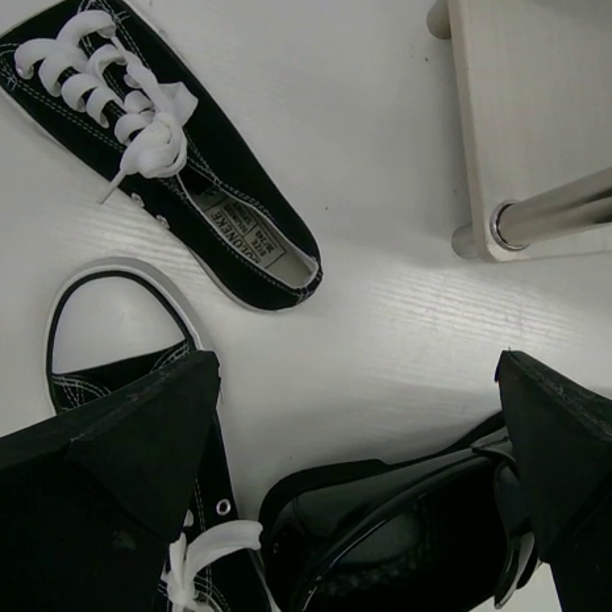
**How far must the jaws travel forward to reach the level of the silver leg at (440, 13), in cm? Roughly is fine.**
29 centimetres.

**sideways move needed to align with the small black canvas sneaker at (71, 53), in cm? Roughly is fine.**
Left by 15 centimetres.

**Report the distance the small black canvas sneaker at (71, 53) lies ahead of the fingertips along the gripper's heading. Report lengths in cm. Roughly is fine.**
18 centimetres.

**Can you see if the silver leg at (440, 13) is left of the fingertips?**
No.

